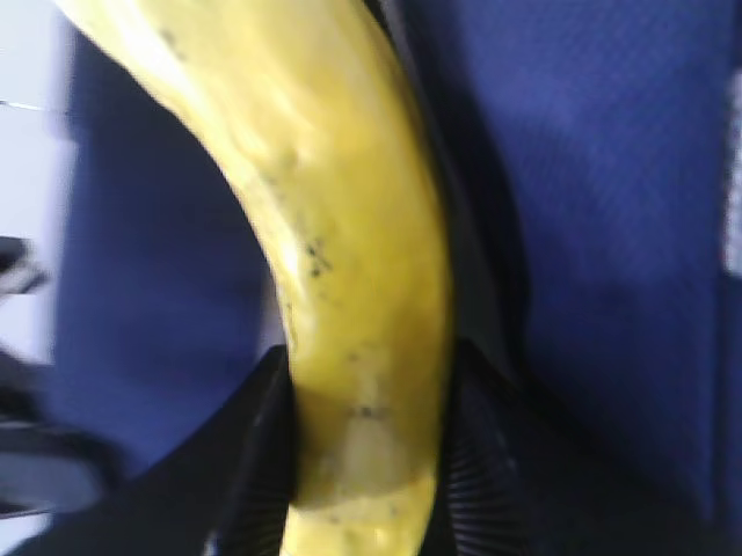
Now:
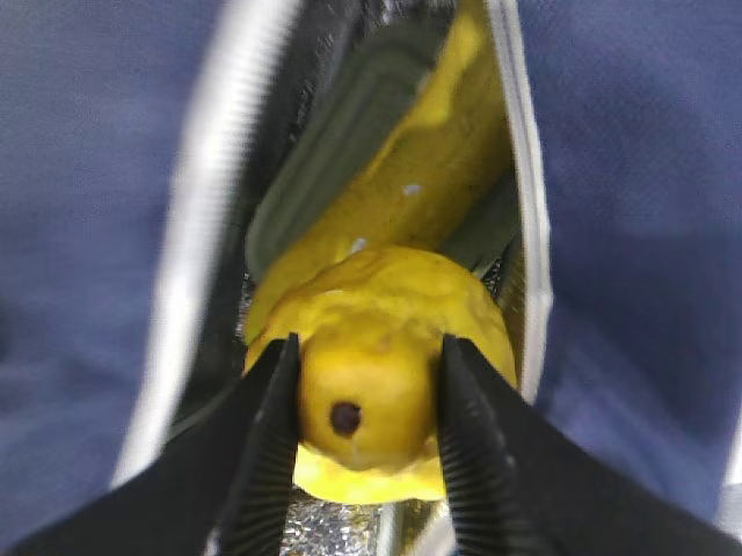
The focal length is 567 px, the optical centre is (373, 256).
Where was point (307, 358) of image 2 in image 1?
moved
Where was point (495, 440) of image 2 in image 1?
on the gripper
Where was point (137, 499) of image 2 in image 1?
on the gripper
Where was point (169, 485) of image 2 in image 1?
on the gripper
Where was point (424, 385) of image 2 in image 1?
moved
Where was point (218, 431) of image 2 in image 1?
on the gripper
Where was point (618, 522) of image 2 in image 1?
on the gripper
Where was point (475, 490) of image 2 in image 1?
on the gripper
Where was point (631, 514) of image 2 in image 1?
on the gripper
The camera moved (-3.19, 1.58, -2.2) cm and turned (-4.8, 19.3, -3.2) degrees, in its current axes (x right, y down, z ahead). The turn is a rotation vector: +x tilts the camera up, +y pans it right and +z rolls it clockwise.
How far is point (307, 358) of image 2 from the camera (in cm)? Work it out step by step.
Same point in image 1: it moved, so can't triangulate
Depth by eye ≈ 10.9 cm
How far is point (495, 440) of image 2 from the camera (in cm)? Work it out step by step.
Same point in image 1: it moves with the camera, so can't triangulate
Depth by eye ≈ 8.0 cm
